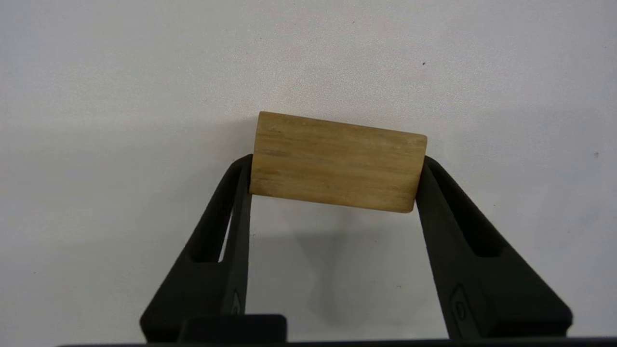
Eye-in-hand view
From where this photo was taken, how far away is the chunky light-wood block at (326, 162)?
About 11.3 cm.
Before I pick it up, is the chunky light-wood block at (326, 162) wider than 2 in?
No.
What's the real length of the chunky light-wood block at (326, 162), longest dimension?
About 6.2 cm.
